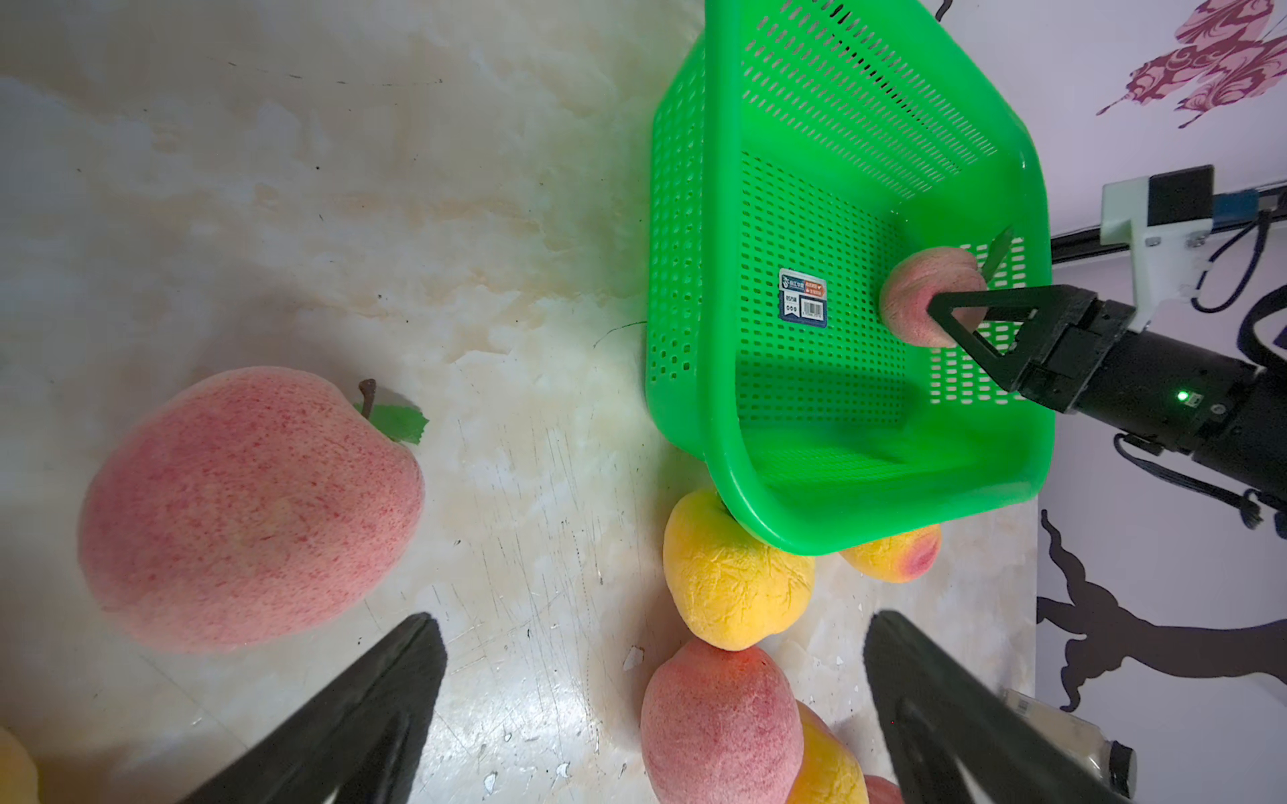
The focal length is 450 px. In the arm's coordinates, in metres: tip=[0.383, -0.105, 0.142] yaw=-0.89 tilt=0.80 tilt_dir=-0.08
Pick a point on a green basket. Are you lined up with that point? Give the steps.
Green basket: pixel (842, 149)
Where the gripper would land, going straight down: (482, 530)
Error right in the image ≈ 0.240 m
Error up in the image ≈ 0.230 m
Image right, in the arm's axes = (cos(yaw), sin(yaw)) = (cos(-0.89), sin(-0.89)) = (0.629, -0.777)
Image up, in the arm's axes = (-sin(yaw), cos(yaw)) = (0.777, 0.629)
Move = error right · image right + error up · image up = 0.240 · (0.629, -0.777) + 0.230 · (0.777, 0.629) = (0.330, -0.042) m
Goal = tip + move = (0.383, -0.105) + (0.330, -0.042) = (0.713, -0.147) m
Length of the move = √(0.330² + (-0.042)²) = 0.333 m
Lined up (within 0.02 m)? 0.333 ≥ 0.02, so no
